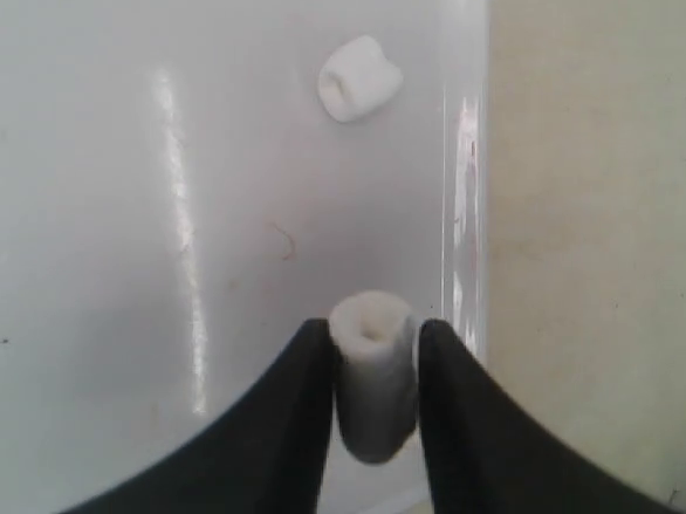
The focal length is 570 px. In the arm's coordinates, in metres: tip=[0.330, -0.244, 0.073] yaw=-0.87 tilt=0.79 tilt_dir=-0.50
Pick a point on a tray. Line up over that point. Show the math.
Tray: at (118, 246)
Spot straight below the gripper: (381, 360)
Error right in the picture ~ -0.024 m
Error up in the picture ~ 0.016 m
Picture right, in the arm's axes = (cos(yaw), sin(yaw)) = (cos(-0.87), sin(-0.87)) = (0.645, -0.764)
Picture up, in the arm's axes = (-sin(yaw), cos(yaw)) = (0.764, 0.645)
Move = error right * picture right + error up * picture up = -0.024 * (0.645, -0.764) + 0.016 * (0.764, 0.645) = (-0.003, 0.029) m
Target = tip + move = (0.330, -0.244) + (-0.003, 0.029) = (0.327, -0.215) m
Distance to move = sqrt((-0.003)**2 + 0.029**2) = 0.029 m
Lined up before the move (within 0.02 m)? 0.029 >= 0.02, so no
